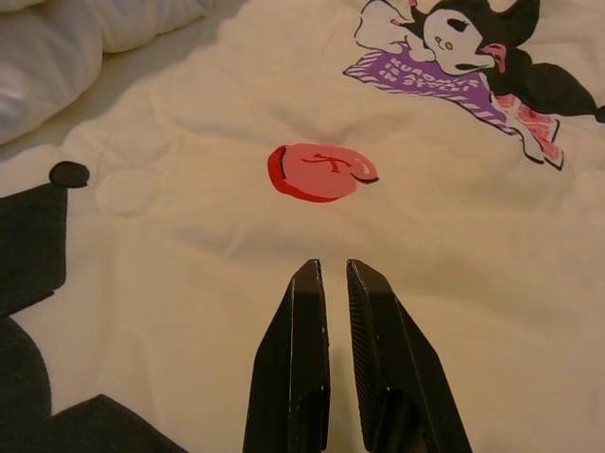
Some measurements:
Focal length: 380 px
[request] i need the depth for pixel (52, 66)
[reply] Roughly 8.5in.
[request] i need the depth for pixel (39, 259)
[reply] Roughly 6.4in.
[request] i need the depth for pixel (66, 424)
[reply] Roughly 4.9in.
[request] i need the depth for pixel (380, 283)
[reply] Roughly 3.6in.
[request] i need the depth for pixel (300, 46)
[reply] Roughly 12.2in.
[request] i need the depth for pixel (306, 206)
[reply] Roughly 8.4in.
